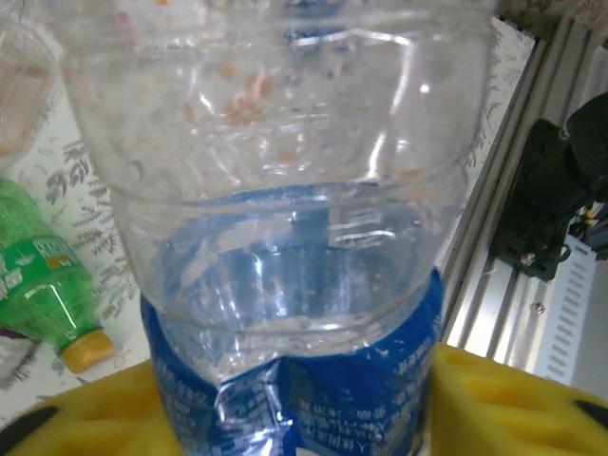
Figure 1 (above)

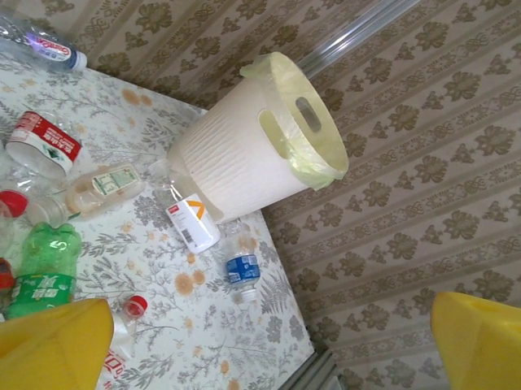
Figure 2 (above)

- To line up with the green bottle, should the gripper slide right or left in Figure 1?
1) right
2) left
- 2
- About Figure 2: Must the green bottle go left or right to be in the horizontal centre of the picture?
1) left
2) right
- 2
